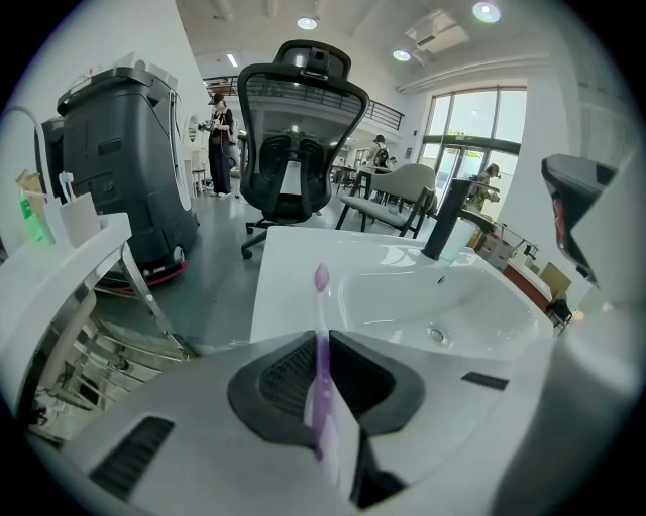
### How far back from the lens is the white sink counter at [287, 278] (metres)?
0.174 m

